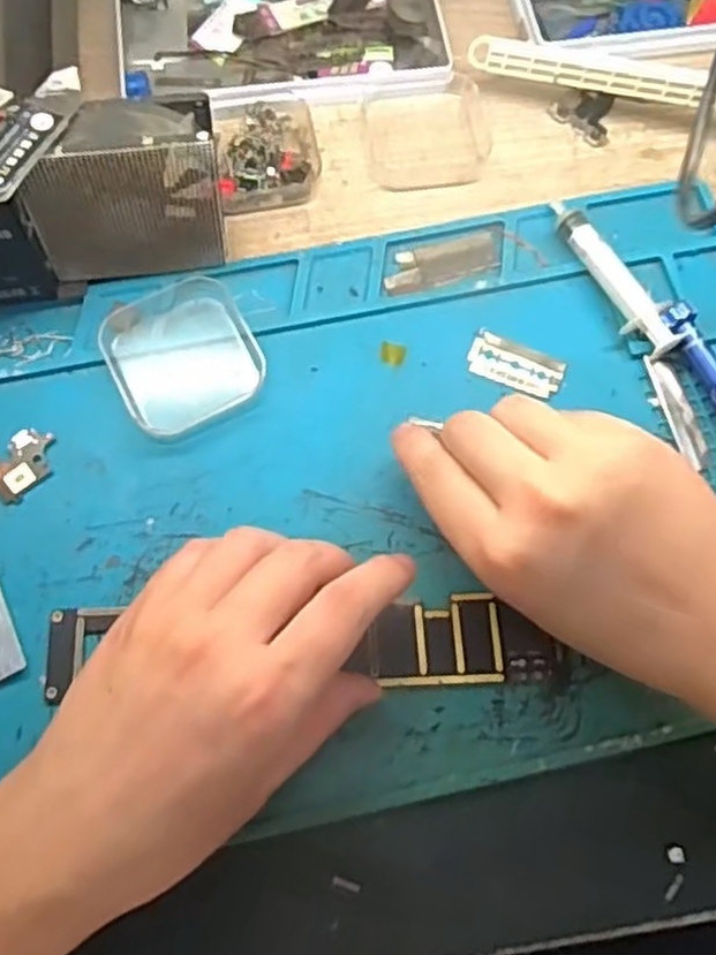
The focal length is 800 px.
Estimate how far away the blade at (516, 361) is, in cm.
36.5
